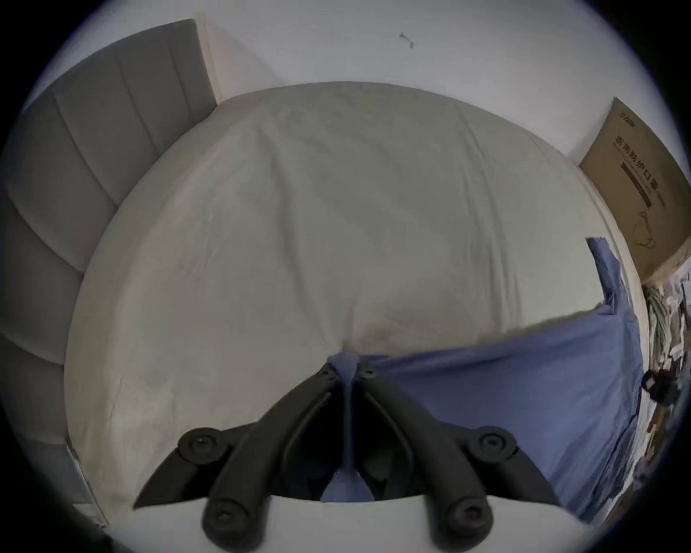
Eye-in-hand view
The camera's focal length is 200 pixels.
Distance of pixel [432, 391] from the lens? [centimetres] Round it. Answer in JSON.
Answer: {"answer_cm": 12}
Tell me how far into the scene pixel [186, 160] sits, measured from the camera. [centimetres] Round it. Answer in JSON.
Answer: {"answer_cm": 23}
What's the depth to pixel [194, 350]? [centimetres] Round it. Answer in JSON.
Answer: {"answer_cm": 11}
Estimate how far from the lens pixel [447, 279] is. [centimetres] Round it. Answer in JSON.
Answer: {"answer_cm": 14}
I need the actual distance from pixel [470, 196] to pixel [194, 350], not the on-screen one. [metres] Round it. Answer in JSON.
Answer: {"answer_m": 0.28}
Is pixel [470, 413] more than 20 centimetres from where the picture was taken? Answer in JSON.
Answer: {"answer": false}
